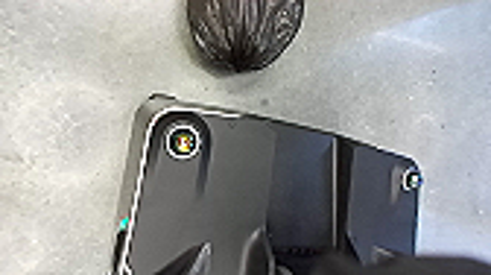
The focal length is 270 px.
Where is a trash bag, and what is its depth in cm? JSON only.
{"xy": [241, 33], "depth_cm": 56.5}
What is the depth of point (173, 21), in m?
0.686
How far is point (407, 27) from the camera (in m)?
1.010
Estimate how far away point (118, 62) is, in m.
0.651
